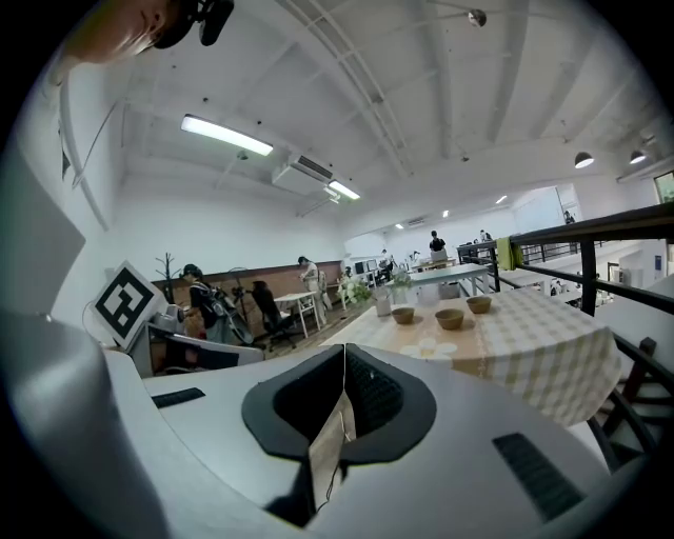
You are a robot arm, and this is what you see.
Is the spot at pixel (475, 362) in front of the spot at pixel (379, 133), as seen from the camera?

yep

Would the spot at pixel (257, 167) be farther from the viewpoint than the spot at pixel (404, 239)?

nope

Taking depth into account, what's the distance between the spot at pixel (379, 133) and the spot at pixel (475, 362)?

approx. 3.36 meters

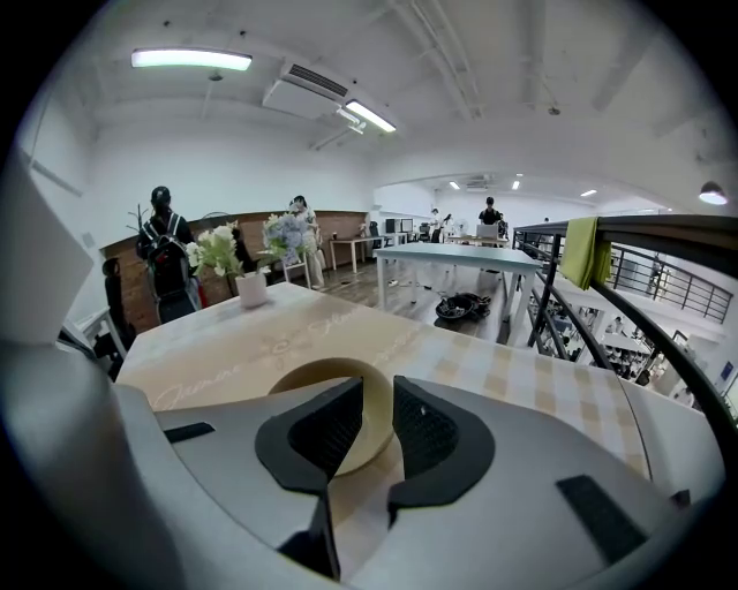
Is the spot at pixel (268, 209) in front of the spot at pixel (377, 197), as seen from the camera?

yep

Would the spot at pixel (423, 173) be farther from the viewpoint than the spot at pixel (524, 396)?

yep

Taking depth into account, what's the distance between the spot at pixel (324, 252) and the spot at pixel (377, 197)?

approx. 2.14 meters

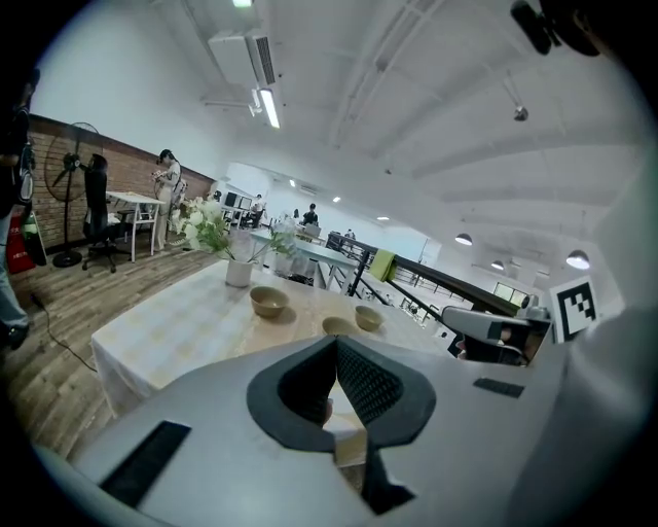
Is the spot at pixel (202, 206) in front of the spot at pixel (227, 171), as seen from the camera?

yep

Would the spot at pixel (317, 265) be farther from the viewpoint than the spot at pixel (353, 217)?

nope

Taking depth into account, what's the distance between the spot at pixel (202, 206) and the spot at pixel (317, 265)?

approx. 3.52 meters

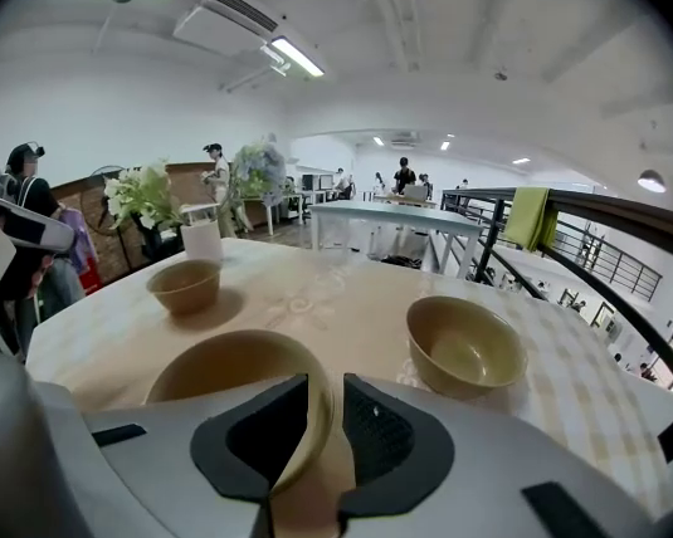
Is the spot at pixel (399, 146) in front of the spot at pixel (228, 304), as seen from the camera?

nope

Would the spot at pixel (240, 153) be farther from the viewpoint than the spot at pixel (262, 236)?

nope

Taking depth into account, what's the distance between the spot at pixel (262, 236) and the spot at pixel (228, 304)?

approx. 3.49 meters

